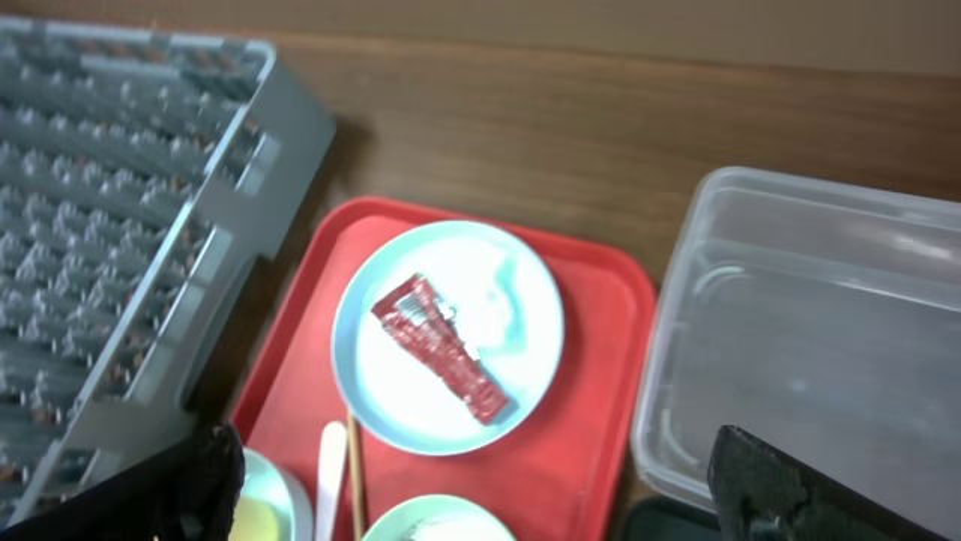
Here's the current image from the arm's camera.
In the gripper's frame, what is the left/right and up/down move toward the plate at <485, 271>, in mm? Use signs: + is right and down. [6, 95]
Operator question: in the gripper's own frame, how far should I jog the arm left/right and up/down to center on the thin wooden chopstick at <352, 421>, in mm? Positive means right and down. [-98, 195]
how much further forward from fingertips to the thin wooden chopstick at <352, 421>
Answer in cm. 22.4
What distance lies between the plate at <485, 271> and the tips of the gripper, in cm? 30.5
